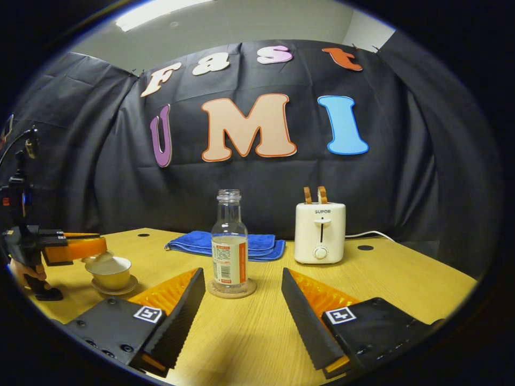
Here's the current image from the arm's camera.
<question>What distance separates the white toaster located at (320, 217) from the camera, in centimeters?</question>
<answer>35.4 cm</answer>
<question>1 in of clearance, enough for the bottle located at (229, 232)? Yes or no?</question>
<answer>no</answer>
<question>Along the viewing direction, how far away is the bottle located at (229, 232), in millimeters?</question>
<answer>255 mm</answer>
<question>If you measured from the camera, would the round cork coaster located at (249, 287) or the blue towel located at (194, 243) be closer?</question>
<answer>the round cork coaster</answer>
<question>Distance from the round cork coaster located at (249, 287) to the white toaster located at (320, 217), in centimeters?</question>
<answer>22.3 cm</answer>
